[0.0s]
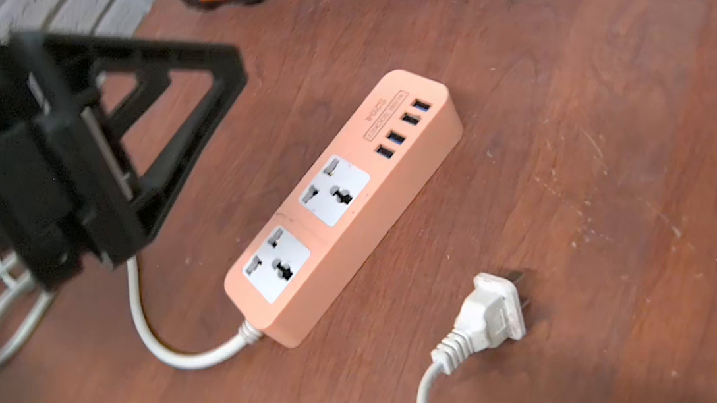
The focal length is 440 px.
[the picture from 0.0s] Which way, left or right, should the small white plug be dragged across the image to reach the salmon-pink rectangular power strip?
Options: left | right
left

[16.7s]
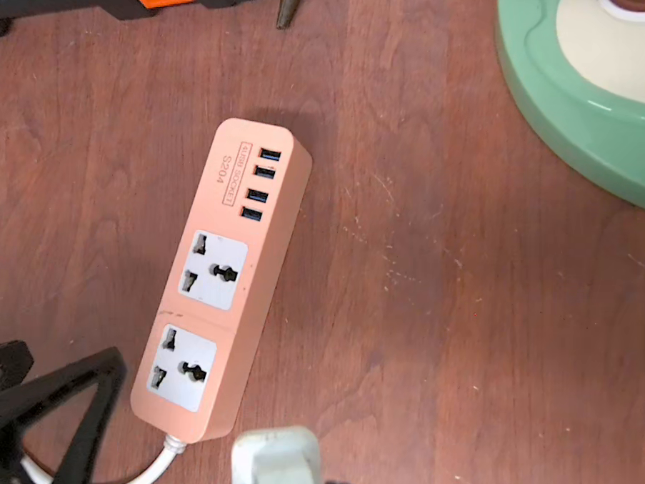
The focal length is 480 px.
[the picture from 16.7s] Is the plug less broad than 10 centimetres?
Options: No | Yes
Yes

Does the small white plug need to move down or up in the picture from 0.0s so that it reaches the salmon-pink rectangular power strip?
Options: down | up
up

